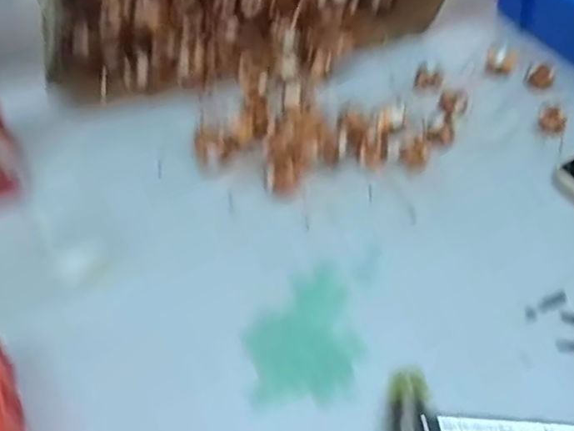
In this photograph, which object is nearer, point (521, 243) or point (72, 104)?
point (521, 243)

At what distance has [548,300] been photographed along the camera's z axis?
413mm

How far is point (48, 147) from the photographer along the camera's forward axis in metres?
0.57

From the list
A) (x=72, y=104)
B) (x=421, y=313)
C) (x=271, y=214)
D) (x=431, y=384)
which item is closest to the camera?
(x=431, y=384)

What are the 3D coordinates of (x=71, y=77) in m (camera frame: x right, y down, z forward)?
(-0.183, -0.121, 0.598)

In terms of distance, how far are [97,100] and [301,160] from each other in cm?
20.8

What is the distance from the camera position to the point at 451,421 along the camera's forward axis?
349mm

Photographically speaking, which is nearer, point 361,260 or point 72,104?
point 361,260

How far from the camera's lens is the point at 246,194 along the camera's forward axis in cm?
51.4

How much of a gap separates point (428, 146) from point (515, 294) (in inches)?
6.07

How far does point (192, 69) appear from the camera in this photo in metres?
0.61

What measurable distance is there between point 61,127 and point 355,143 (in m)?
0.26

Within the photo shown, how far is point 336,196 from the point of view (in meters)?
0.51

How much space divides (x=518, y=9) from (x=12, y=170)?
18.76 inches

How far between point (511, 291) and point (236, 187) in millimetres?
220

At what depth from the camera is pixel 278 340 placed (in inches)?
16.81

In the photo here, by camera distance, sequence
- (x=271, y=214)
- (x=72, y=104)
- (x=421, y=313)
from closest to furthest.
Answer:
(x=421, y=313) → (x=271, y=214) → (x=72, y=104)

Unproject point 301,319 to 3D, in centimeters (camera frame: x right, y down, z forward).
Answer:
(1.1, 6.6, 43.4)

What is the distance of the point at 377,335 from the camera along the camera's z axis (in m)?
0.42

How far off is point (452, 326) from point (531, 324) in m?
0.05

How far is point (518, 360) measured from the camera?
1.277 feet

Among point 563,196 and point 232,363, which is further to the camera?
point 563,196

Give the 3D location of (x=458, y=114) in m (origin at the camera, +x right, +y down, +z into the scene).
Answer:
(0.148, -0.087, 0.550)
